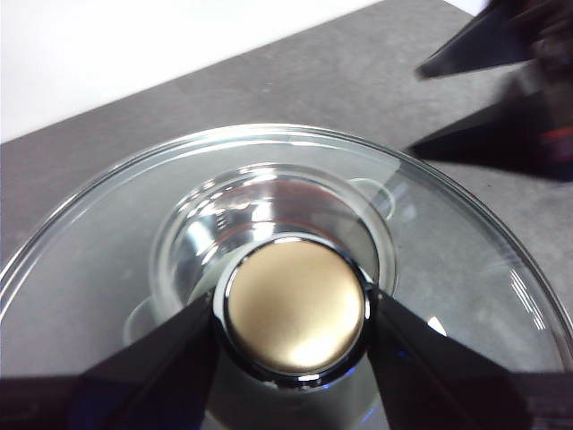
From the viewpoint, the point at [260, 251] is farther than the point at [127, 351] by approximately 1.0 inches.
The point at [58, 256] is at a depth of 6.8 inches.
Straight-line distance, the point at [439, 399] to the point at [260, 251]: 2.2 inches.
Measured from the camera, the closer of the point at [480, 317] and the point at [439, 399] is the point at [439, 399].
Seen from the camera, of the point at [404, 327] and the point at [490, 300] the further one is the point at [490, 300].
